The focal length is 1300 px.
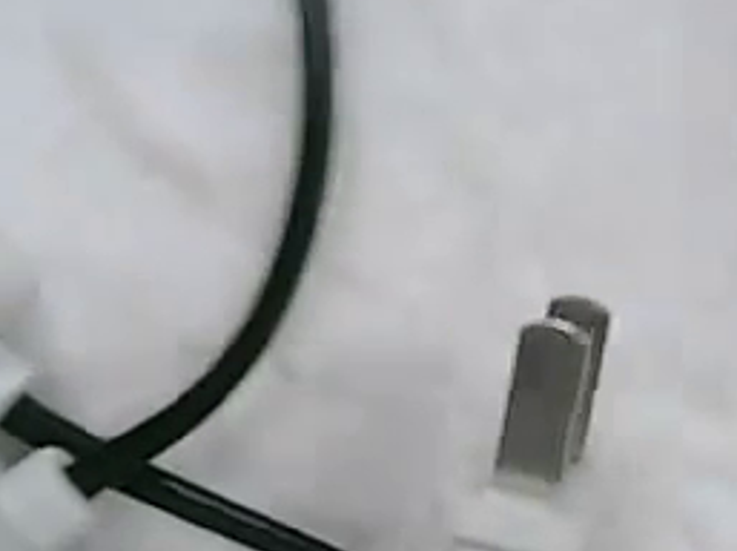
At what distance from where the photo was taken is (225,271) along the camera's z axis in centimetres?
15.8

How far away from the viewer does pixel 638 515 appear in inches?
6.11

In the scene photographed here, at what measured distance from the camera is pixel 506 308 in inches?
5.99

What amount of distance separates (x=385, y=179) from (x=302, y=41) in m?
0.017

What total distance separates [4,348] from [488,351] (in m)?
0.057

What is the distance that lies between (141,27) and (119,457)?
0.049 m

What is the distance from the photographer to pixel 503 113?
147 mm

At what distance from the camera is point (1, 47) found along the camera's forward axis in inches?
6.18

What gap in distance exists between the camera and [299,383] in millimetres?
159

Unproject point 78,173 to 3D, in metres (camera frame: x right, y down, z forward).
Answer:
(-0.033, -0.011, 0.159)

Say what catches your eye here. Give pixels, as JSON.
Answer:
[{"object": "plug", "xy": [537, 420]}]

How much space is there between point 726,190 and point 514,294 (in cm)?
2.7

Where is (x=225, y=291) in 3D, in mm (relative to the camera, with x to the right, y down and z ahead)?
(-17, 2, 159)

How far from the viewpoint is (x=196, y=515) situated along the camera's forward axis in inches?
6.40

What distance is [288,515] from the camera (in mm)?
164
